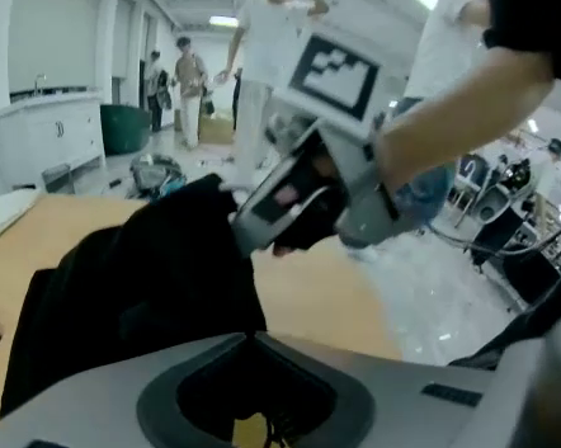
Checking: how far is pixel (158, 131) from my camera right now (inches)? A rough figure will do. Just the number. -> 129
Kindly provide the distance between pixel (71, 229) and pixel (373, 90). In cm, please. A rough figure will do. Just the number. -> 49
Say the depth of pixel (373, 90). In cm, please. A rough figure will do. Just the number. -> 11
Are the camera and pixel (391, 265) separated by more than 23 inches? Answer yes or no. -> yes
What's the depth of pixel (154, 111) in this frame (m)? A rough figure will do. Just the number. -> 3.01
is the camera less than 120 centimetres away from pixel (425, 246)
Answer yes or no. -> no
